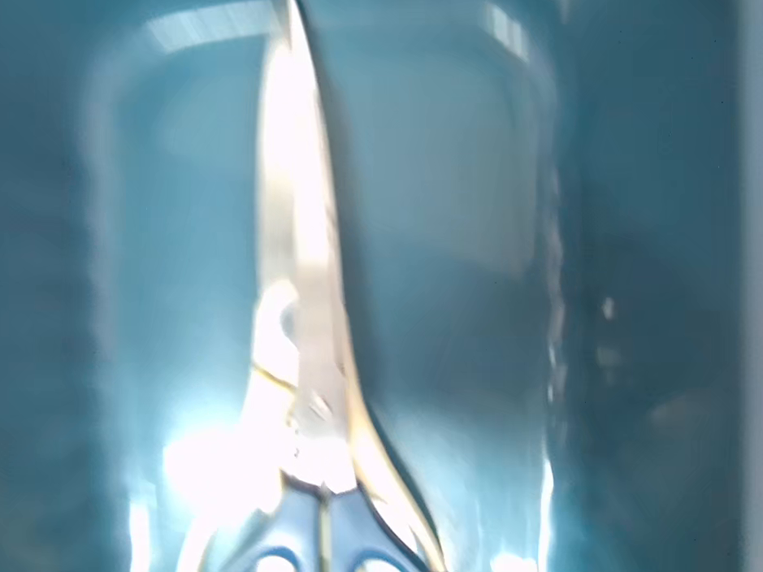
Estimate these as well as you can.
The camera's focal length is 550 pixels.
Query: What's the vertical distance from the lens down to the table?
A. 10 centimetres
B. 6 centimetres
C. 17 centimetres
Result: C
